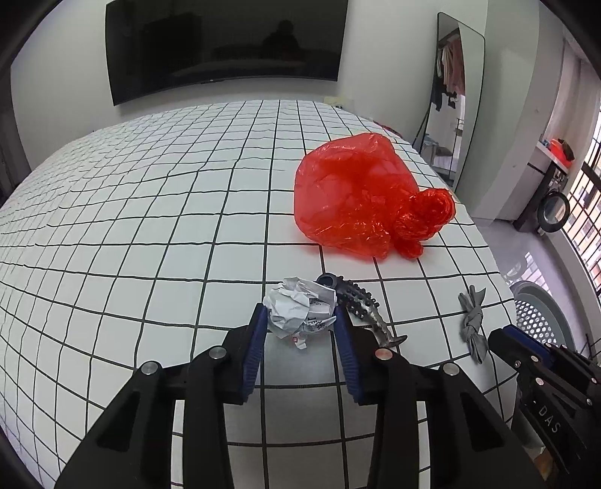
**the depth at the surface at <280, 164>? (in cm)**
28.4 cm.

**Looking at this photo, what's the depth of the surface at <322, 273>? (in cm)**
18.0 cm.

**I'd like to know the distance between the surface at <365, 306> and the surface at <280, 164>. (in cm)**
21.3 cm.

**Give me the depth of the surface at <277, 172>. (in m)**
0.269 m.

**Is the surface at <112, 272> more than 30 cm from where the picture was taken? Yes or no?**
No.

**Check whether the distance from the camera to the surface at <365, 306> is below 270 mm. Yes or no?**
Yes.

